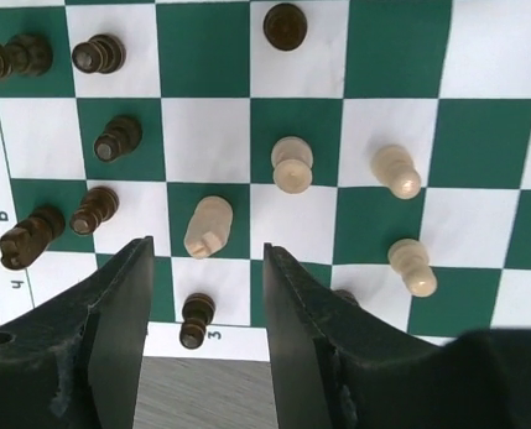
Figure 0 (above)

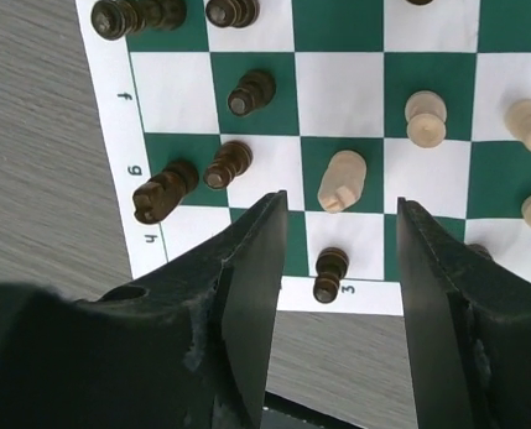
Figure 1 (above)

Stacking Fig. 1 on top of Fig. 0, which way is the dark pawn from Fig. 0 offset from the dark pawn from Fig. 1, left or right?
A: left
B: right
A
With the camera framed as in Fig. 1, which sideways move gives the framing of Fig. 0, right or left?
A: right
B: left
A
